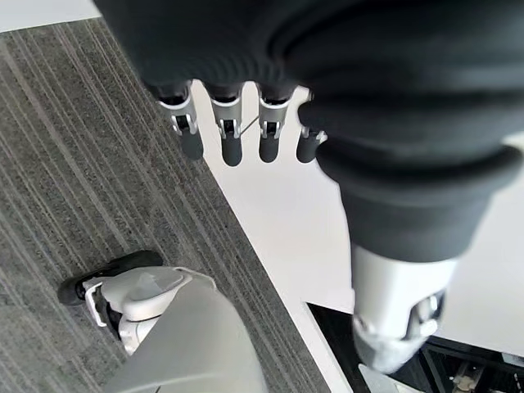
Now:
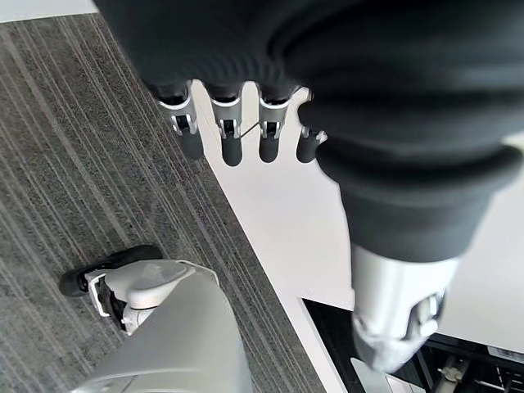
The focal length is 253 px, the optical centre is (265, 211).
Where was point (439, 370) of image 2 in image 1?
[451, 378]
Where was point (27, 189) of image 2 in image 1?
[26, 197]
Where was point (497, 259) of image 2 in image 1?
[510, 259]
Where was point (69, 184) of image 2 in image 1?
[67, 191]
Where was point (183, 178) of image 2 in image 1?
[182, 182]
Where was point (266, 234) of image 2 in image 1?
[268, 237]
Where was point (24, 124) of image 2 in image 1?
[22, 132]
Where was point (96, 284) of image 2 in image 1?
[93, 293]
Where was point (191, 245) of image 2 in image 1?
[192, 249]
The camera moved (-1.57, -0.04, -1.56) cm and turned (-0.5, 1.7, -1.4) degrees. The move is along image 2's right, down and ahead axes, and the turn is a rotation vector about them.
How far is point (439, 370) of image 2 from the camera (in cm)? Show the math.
In image 1: (451, 378)
Lens distortion: small
With the camera's turn undone = (451, 378) rotated by (0.5, -1.7, 1.4) degrees = (435, 376)
Parallax in y = 376 − 370 = 6 px, too small to triangulate
Depth ≈ 37.0 cm
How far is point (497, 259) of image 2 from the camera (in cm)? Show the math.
In image 1: (510, 259)
Lens distortion: small
With the camera's turn undone = (510, 259) rotated by (0.5, -1.7, 1.4) degrees = (494, 261)
Parallax in x = 494 − 497 = -3 px, too small to triangulate
Depth ≈ 26.6 cm
